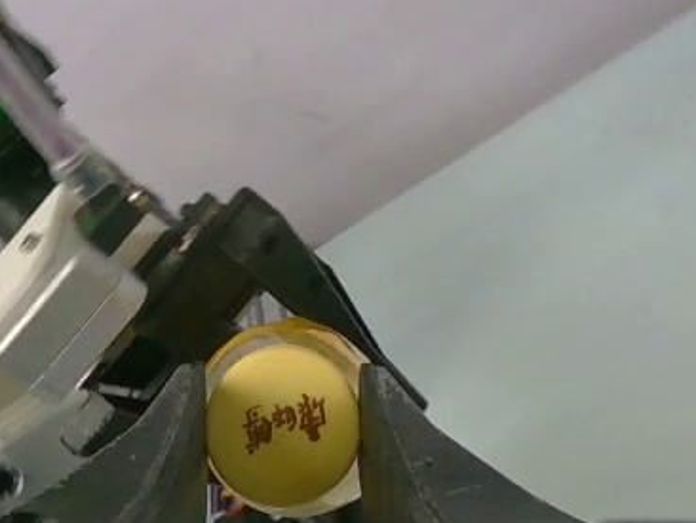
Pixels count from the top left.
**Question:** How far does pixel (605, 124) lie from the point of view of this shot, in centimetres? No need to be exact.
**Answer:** 74 centimetres

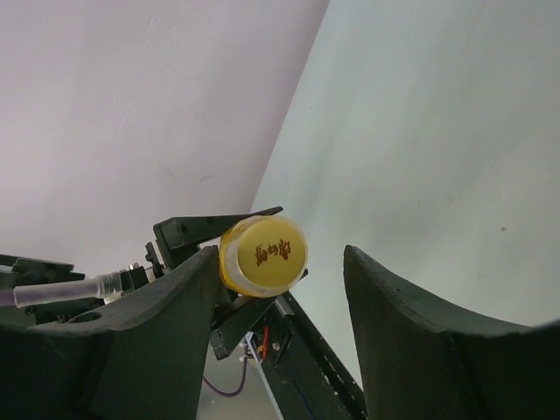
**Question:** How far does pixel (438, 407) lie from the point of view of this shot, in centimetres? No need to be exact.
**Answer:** 6 centimetres

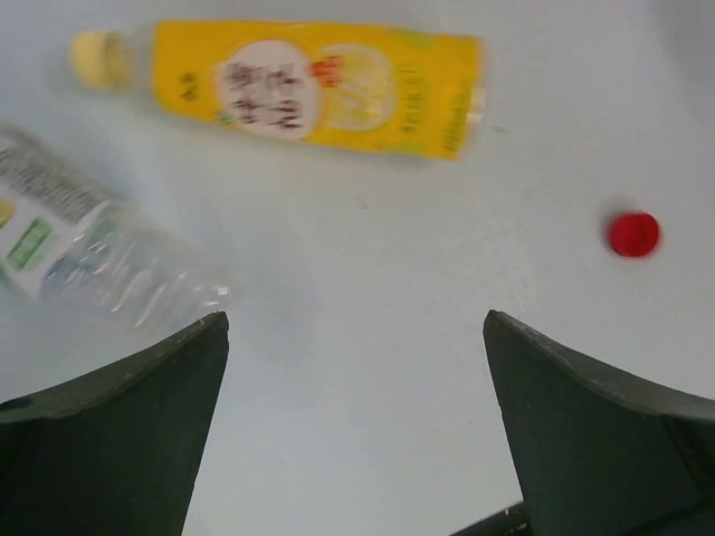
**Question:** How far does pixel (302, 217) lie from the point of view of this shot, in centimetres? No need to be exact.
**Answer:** 28 centimetres

